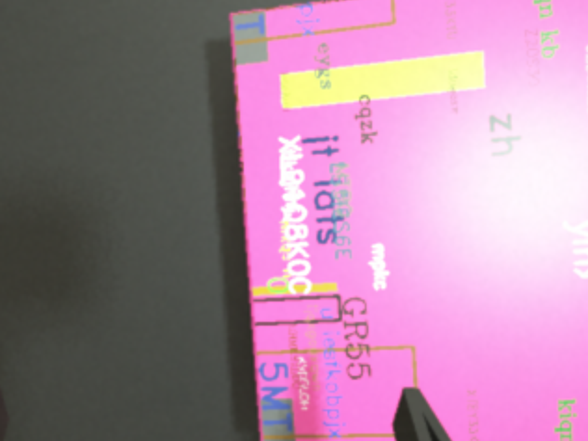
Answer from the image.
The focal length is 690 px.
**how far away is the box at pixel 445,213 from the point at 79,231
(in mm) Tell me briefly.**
Straight line: 108mm.

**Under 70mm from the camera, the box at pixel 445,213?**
No.

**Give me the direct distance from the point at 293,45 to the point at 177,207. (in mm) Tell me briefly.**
Roughly 61mm in a straight line.

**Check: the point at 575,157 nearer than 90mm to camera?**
No.

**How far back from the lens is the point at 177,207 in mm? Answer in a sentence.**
Its depth is about 205mm.

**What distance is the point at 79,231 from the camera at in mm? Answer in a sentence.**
The camera is 207mm from the point at 79,231.

